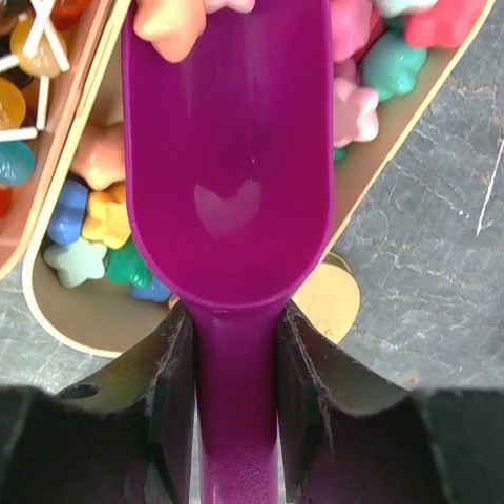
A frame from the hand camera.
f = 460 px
### I need the width of the pale mint star candy near (76, 259).
approx. 1.9 cm

### i need the depth for the pale mint star candy near (76, 259)
approx. 16.8 cm

### The scoop is how far from the camera?
approx. 14.7 cm

